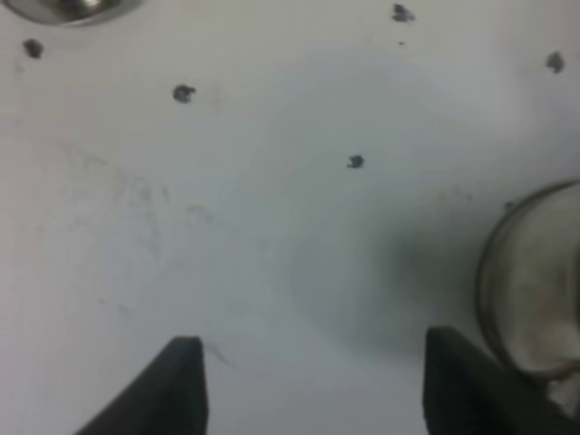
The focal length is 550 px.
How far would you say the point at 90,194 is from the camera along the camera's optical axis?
26.0 centimetres

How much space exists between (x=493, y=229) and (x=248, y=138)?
115 millimetres

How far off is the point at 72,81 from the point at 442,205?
7.28 inches

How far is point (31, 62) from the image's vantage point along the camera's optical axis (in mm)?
275

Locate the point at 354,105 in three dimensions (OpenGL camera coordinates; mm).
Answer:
(28, 51, -252)

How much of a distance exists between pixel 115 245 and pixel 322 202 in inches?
3.80

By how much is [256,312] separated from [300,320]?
0.020 meters

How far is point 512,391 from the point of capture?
90mm

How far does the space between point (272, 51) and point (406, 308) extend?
133 millimetres

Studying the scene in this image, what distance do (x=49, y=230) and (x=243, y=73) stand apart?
0.382 ft

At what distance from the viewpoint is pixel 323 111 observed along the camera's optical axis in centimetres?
25.3

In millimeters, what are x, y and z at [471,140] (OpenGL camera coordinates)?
(78, 34, -242)

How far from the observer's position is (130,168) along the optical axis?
0.260 metres

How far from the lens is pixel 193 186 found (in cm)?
25.4

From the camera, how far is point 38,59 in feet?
0.903

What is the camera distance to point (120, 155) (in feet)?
0.857

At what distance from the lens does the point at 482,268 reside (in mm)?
230

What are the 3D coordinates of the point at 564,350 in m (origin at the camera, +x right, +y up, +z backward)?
(0.083, -0.040, -0.169)
